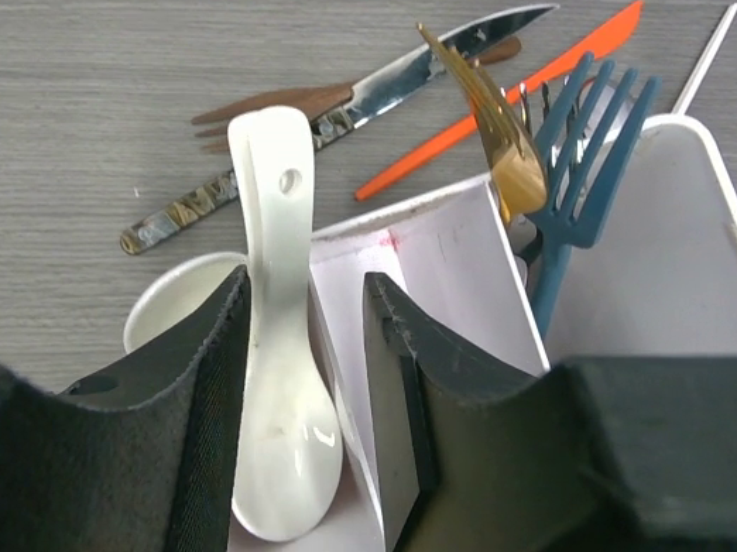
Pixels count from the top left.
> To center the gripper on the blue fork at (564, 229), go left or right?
Right
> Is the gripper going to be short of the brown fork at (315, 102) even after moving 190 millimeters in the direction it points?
Nope
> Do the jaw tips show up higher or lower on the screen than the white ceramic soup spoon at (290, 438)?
Higher
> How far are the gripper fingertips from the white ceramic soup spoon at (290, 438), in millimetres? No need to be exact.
Approx. 59 millimeters
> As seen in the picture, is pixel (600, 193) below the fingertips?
Nope
